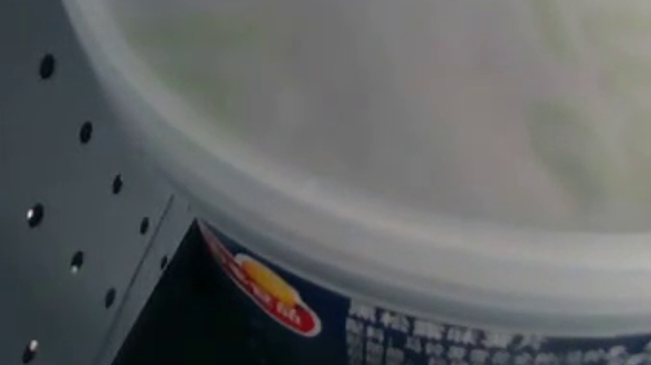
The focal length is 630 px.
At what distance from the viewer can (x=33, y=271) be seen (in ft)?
0.51

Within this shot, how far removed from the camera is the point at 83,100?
16.8 centimetres

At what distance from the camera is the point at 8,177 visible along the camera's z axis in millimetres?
144

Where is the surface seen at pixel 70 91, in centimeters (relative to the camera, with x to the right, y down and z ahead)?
(-6.4, -2.3, 16.2)

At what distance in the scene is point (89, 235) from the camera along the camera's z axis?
0.18 m

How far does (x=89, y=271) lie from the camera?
178mm

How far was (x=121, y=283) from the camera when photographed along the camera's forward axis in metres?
0.19

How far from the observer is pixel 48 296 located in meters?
0.16

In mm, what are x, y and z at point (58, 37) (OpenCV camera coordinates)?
(-65, -35, 155)

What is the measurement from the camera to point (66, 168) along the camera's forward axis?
163 mm

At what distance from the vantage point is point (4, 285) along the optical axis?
0.15 meters
